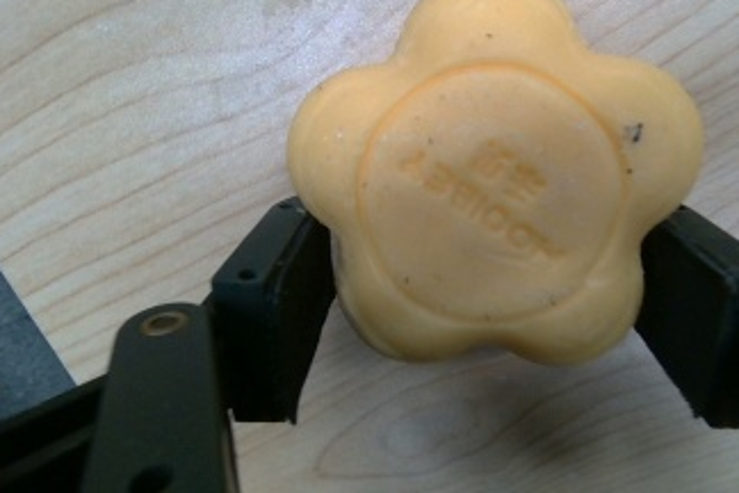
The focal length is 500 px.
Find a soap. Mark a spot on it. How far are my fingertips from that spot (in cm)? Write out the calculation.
Where the fingertips would meet: pixel (468, 228), depth: about 11.2 cm
Soap: pixel (496, 170), depth: about 6.6 cm
Ahead = object depth - fingertip depth = 6.6 - 11.2 = -4.6 cm
Right of the fingertips: about 0.0 cm
Down from the fingertips: about -0.9 cm
Straight-line distance = sqrt(ahead^2 + right^2 + down^2) = sqrt((-4.6)^2 + 0.0^2 + (-0.9)^2) = 4.7 cm
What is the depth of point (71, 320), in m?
0.12
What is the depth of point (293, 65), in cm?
10.3
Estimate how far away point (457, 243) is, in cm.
6.9
